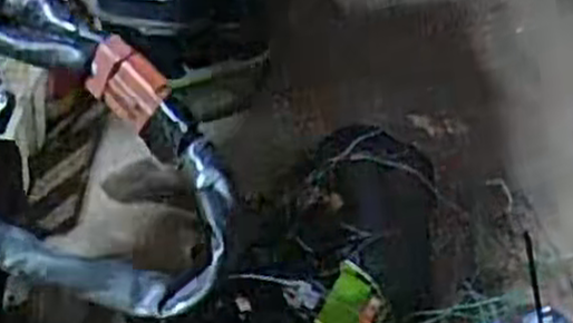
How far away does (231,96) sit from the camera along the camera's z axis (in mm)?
1463

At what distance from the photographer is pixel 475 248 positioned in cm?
124.2

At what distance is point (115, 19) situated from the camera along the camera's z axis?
1373mm

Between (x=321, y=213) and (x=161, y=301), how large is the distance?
2.618 feet

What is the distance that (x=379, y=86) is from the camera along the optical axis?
5.320 feet

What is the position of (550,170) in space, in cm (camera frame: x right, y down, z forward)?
(40.3, 1.5, 136.6)

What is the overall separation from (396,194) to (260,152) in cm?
38.7

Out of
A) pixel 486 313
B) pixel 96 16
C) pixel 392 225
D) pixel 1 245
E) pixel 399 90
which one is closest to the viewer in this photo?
pixel 1 245

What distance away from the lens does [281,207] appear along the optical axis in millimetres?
1142

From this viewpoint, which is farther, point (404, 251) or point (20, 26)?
point (404, 251)

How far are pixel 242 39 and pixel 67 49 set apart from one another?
1.087 meters

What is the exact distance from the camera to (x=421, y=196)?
124.8 cm

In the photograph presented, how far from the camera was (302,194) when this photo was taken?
3.818ft

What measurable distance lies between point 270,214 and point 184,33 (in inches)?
16.00

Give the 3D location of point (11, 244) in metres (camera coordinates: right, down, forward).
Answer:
(-0.115, 0.035, 0.369)

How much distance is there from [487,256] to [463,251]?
1.61 inches

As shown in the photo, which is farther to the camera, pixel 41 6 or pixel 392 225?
pixel 392 225

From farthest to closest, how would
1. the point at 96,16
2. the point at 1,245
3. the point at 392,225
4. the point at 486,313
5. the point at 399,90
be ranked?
the point at 399,90 > the point at 96,16 > the point at 392,225 > the point at 486,313 > the point at 1,245

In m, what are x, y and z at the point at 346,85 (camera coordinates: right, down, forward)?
(0.109, -0.139, 1.628)

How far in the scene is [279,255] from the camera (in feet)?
3.650

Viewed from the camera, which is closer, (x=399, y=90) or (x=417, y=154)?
(x=417, y=154)

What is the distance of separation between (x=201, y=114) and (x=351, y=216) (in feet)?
1.195

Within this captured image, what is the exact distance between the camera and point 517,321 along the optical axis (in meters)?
0.989
